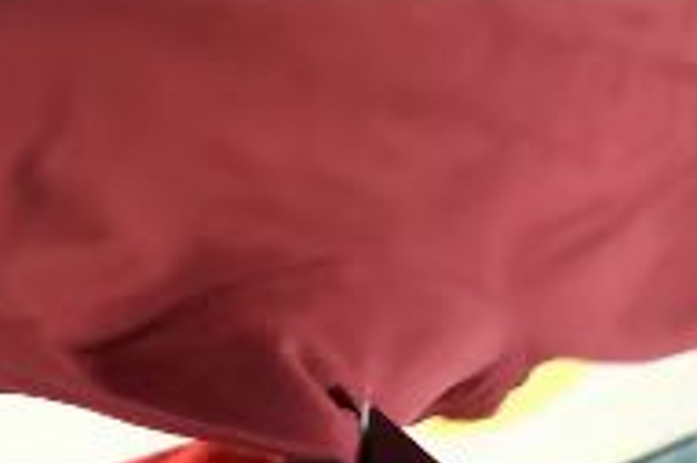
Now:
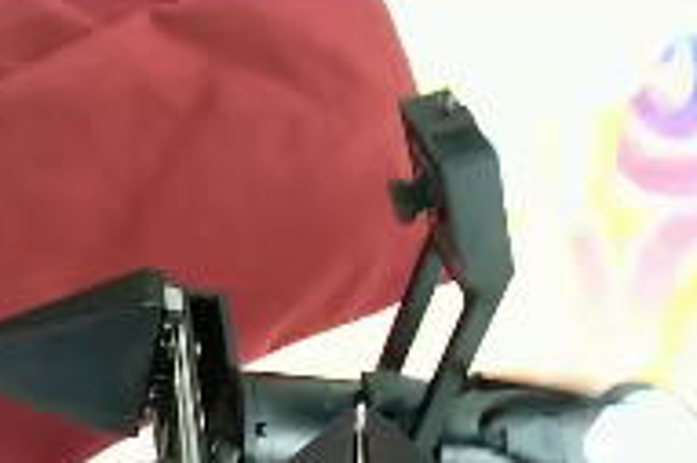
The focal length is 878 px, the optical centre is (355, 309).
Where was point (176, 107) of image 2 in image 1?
out of view
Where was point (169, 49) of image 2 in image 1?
out of view
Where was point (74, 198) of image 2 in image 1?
out of view
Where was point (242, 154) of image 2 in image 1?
out of view
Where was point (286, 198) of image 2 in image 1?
out of view
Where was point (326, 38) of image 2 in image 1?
out of view
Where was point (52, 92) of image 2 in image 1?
out of view
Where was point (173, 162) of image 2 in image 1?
out of view
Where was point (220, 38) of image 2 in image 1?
out of view
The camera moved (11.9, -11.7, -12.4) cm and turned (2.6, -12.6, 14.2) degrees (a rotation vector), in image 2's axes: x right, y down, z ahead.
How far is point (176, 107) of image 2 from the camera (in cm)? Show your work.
Same point in image 1: out of view, so can't triangulate
Depth by eye ~ 42.7 cm
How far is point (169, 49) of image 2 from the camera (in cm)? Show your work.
Same point in image 1: out of view, so can't triangulate
Depth by eye ~ 42.5 cm
